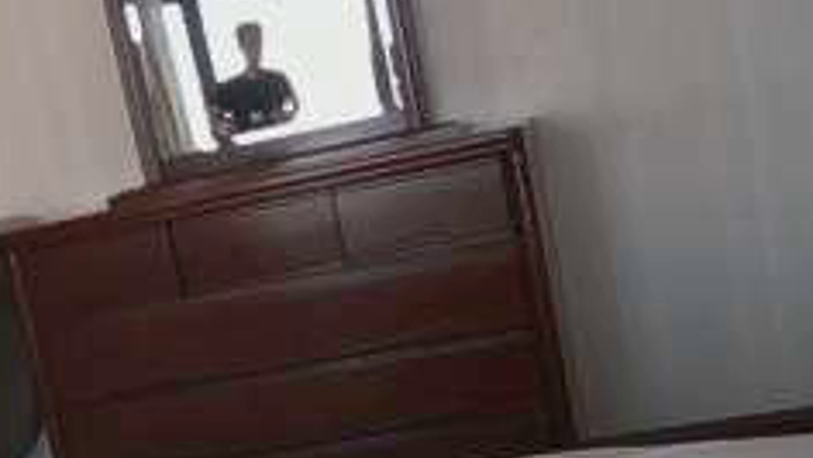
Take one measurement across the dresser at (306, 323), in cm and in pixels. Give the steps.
Physical span ≈ 113.3 cm
Edges: (36, 370), (549, 281)
Apparent span = √((549 − 36)² + (370 − 281)²) = 521 px
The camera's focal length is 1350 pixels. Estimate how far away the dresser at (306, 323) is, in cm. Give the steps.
Distance = focal length × physical span / apparent span = 1350 × 113.3 / 521 = 293.6 cm
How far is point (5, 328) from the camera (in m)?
3.185
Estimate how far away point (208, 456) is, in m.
2.963
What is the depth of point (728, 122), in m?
3.033
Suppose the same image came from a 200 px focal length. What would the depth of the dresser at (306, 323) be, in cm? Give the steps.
Distance = focal length × physical span / apparent span = 200 × 113.3 / 521 = 43.5 cm
